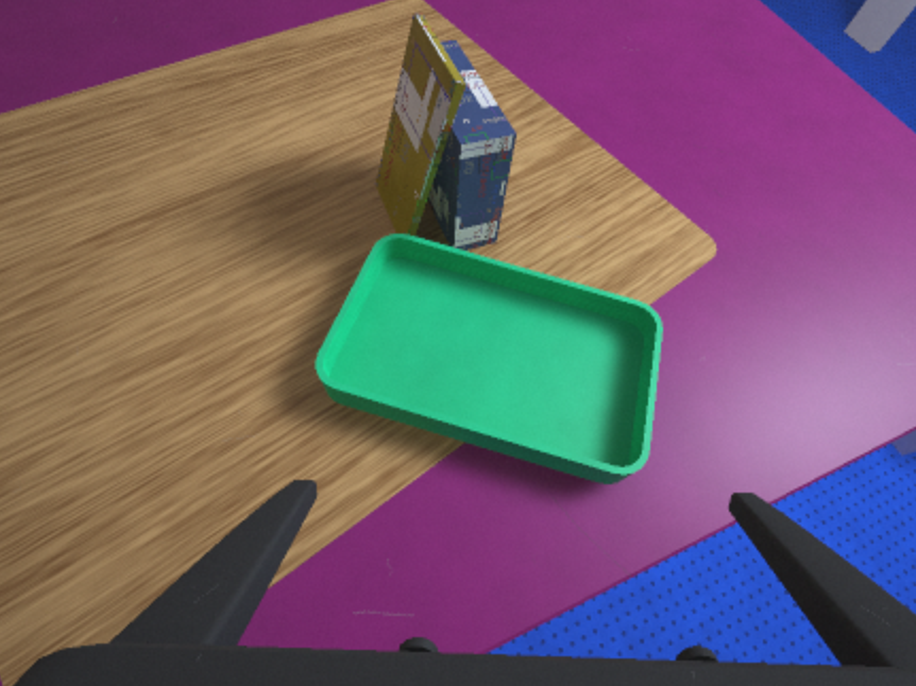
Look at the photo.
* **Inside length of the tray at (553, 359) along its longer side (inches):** 7.3
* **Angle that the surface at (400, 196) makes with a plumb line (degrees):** 17
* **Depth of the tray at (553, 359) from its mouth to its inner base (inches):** 0.8
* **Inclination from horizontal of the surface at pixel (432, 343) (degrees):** 0
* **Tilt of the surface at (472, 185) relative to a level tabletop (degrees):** 90
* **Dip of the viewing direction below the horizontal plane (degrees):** 60
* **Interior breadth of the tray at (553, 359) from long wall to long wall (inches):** 4.4
